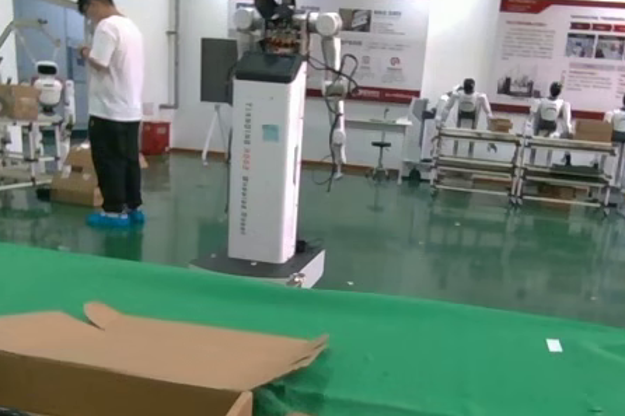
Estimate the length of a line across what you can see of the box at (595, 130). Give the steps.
Actual size: about 35.6 cm
Edges: (575, 128), (611, 133)
Apparent size = sqrt((611 - 575)^2 + (133 - 128)^2) = 36 px
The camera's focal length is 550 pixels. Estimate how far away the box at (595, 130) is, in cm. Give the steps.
Distance from the camera = focal length * actual size / apparent size = 550 * 35.6 / 36 = 543.9 cm
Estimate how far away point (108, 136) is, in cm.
376.9
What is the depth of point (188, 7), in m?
6.531
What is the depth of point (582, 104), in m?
6.000
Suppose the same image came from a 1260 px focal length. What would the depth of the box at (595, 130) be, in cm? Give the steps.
Distance from the camera = focal length * actual size / apparent size = 1260 * 35.6 / 36 = 1246.0 cm
